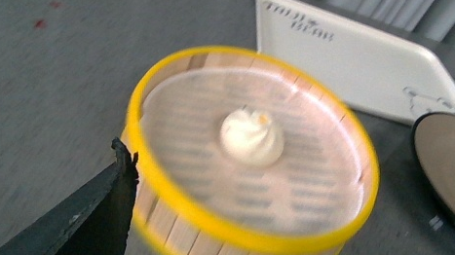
<question>How far to the left or right of where the gripper is pointing is the plate at (445,137)?</question>
<answer>For the plate at (445,137): 8.8 inches right.</answer>
<question>How far ahead of the fingertips, along the approach axis, is the plate at (445,137)?</question>
<answer>Approx. 12.2 inches.</answer>
